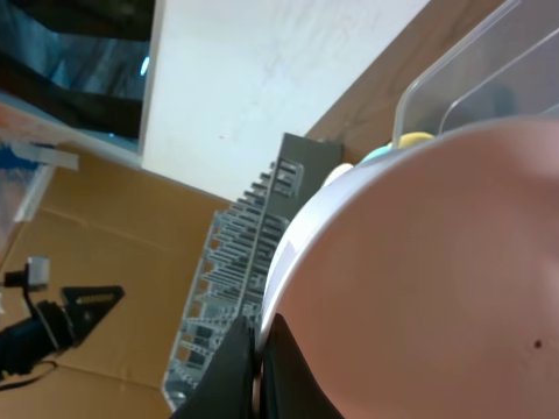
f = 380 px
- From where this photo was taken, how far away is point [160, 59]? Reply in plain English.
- Its depth is about 72.8 cm.
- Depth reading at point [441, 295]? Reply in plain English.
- Its depth is about 14.3 cm.
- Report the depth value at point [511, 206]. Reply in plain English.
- Depth: 12.8 cm.
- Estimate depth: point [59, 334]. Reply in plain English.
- It's 43.7 cm away.
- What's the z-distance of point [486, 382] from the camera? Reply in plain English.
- 14.5 cm, roughly.
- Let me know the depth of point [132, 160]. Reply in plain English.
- Looks like 117.4 cm.
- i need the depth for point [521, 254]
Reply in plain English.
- Roughly 13.6 cm.
